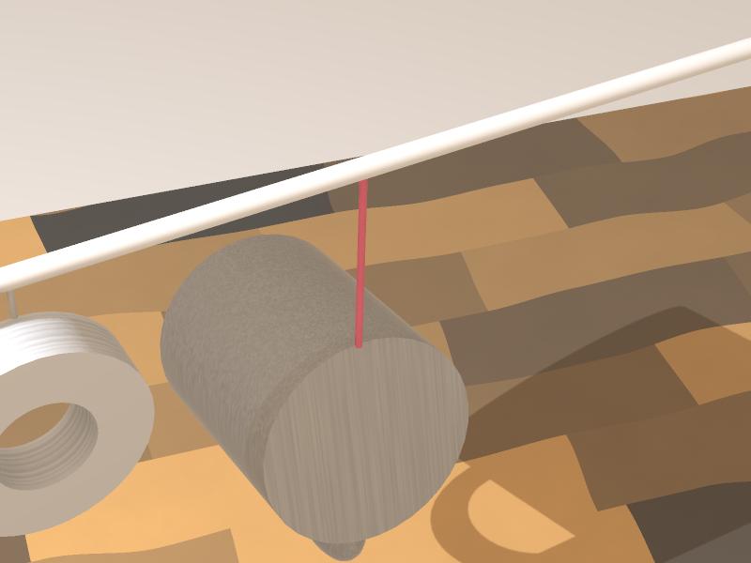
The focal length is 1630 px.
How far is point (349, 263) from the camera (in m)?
0.825
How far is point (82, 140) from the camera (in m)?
2.272
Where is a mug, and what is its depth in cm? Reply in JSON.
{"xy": [314, 390], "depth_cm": 53.0}
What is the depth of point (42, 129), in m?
2.288
